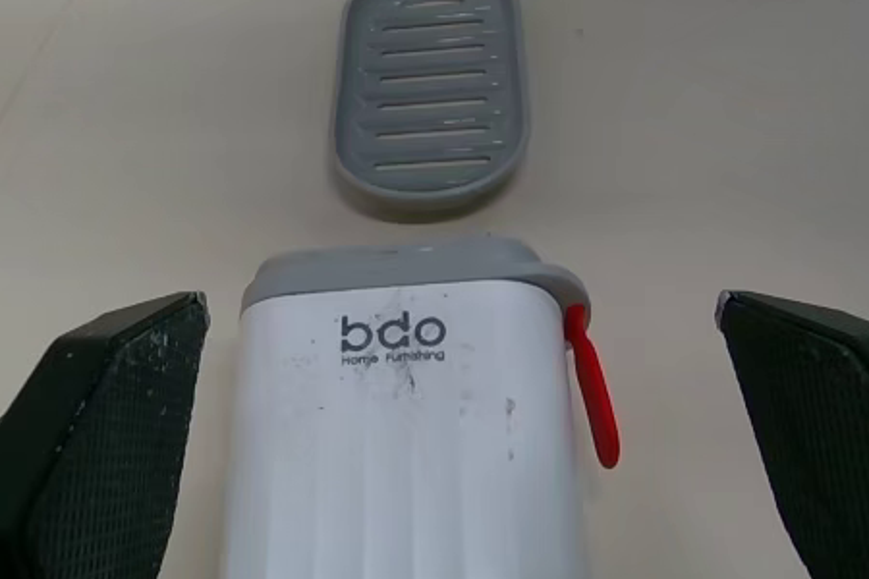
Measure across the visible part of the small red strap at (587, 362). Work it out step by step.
Real span ≈ 3.4 cm
Endpoints: (572, 305), (614, 466)
Apparent span = √((614 - 572)² + (466 - 305)²) = 166 px
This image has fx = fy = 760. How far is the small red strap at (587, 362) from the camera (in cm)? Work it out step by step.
Depth = focal length · real span / apparent span = 760 · 3.4 / 166 = 15.6 cm
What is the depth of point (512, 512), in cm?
12.1
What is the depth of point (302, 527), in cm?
12.5
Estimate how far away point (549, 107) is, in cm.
21.7
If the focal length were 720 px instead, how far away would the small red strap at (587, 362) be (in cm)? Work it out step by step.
Depth = focal length · real span / apparent span = 720 · 3.4 / 166 = 14.7 cm
